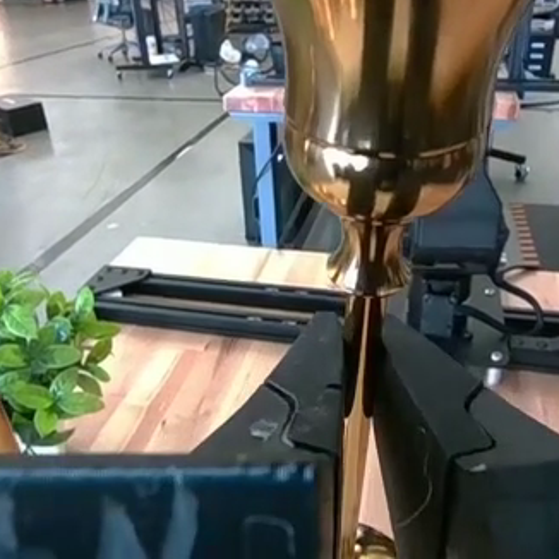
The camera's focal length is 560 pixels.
(1) To get the platform at (187, 376) sliding toward the small green plant at (43, 338), which side of it do I hit, right or left, camera view?
Solution: right
(2) Where would the small green plant at (43, 338) land, bottom or top, once the image is given a quarter-turn clockwise?
Solution: top
(3) Starting at the platform at (187, 376) in the picture, which horizontal direction leads away from the shiny brass candlestick at (396, 11), left or right?
Solution: left
(4) If the small green plant at (43, 338) and the shiny brass candlestick at (396, 11) swapped places, would the small green plant at (43, 338) look bigger to the camera afterward?
Solution: yes
(5) If you stood in front of the camera looking at it, would the shiny brass candlestick at (396, 11) be on your right?
Solution: no
(6) Starting at the camera, which would the arm touch after the shorter straight move, the small green plant at (43, 338) or the shiny brass candlestick at (396, 11)?
Solution: the shiny brass candlestick
